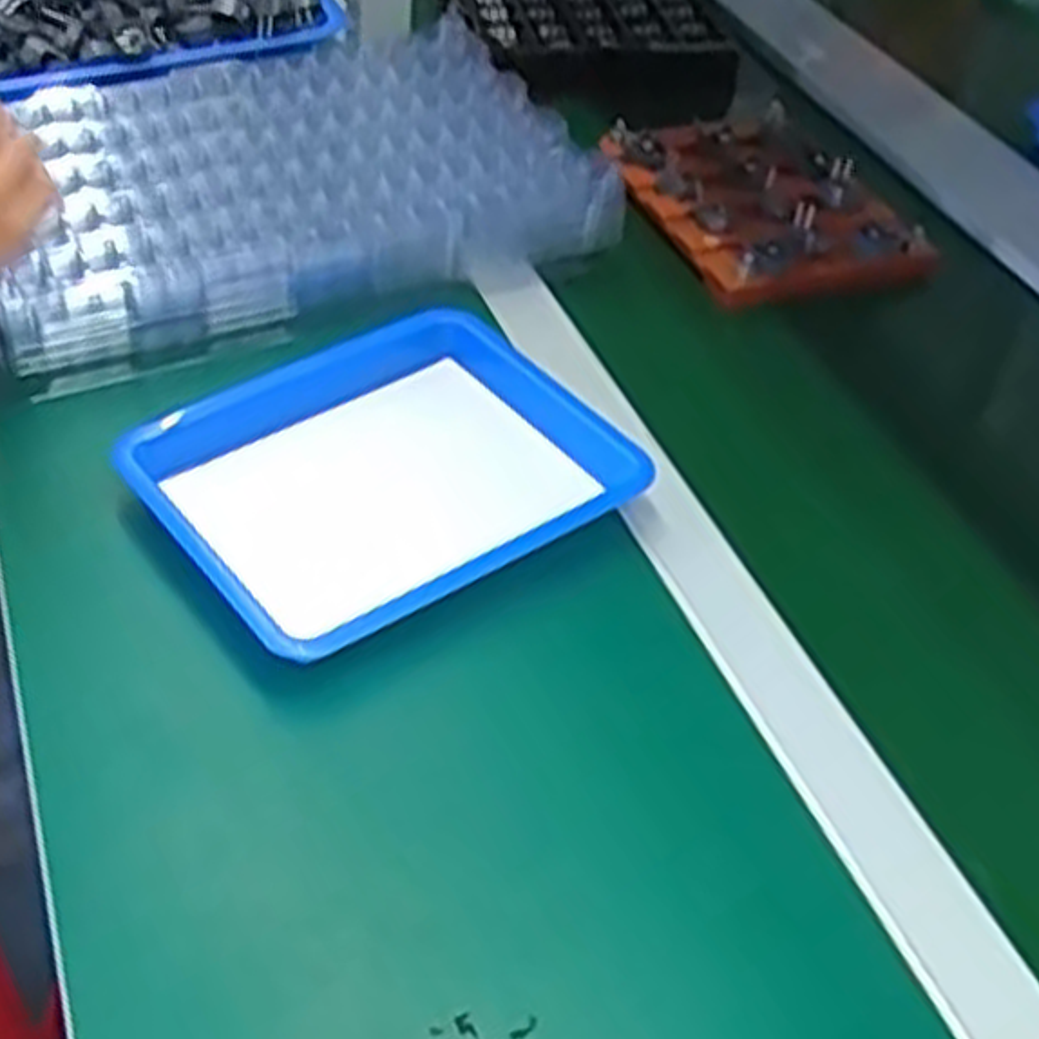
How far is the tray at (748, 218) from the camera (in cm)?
86.5
